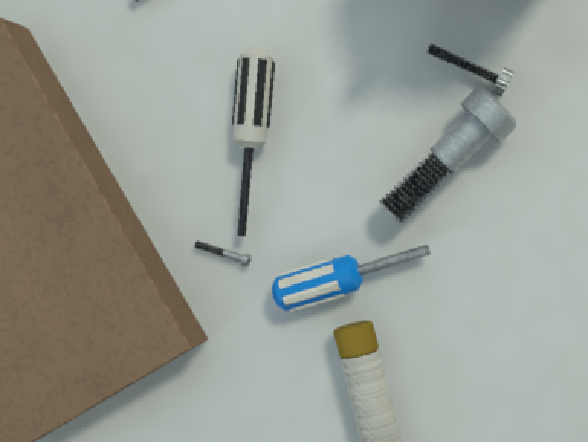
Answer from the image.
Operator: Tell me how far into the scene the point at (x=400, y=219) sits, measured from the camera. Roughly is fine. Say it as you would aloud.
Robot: Thirty-six centimetres
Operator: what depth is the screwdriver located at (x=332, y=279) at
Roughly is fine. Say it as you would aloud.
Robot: Thirty-seven centimetres
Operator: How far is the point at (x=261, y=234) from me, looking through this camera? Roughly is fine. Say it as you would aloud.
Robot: Thirty-nine centimetres
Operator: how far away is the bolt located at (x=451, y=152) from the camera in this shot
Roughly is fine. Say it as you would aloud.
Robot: Thirty-five centimetres
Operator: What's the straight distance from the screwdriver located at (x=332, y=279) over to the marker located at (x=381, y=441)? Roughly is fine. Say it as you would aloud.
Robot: Eight centimetres
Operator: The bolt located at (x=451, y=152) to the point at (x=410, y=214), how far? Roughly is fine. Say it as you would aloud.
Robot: Three centimetres
